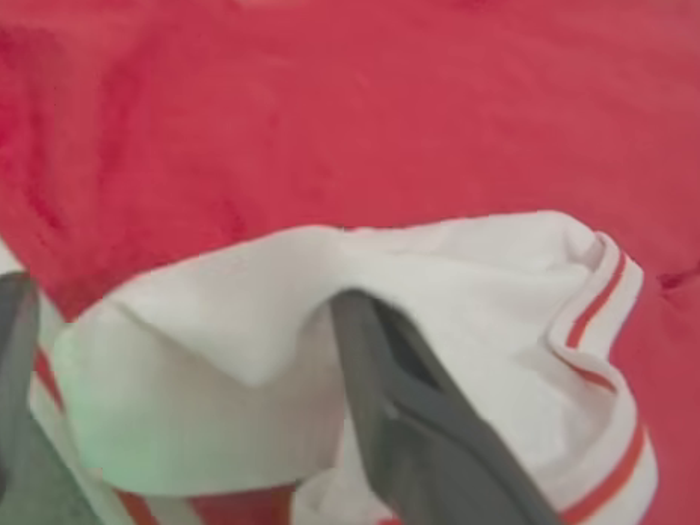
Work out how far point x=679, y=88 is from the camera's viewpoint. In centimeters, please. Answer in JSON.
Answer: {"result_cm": 36.4}
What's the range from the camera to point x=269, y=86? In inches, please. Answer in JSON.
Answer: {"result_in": 8.6}
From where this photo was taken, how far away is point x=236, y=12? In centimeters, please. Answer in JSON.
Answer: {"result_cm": 23.0}
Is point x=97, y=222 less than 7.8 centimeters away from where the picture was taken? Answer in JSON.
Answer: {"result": false}
